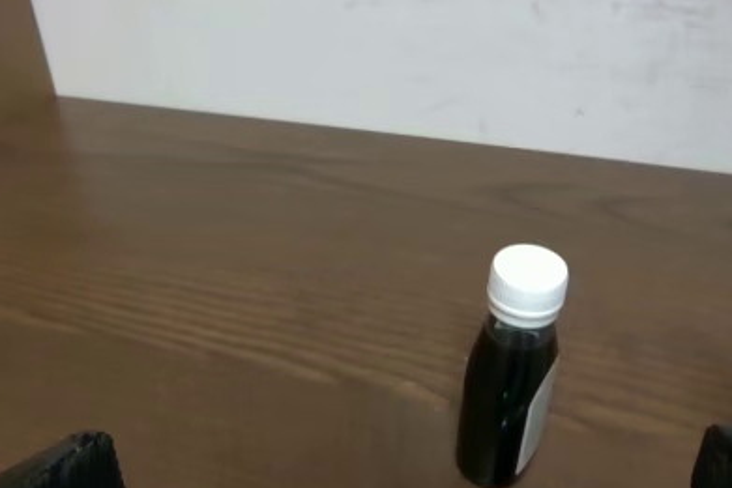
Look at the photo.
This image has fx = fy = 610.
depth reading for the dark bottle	24.1 cm
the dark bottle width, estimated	3.4 cm
